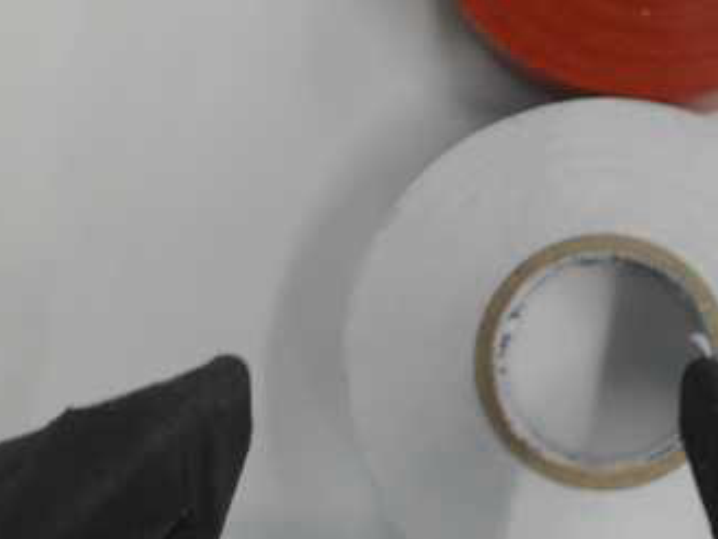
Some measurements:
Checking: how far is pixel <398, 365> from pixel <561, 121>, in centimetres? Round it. 4 cm
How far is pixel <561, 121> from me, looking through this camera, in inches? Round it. 8 in
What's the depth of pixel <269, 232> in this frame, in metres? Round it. 0.22 m
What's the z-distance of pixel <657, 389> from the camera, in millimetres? 207 mm
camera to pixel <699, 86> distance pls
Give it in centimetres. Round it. 20 cm
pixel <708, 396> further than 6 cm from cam yes
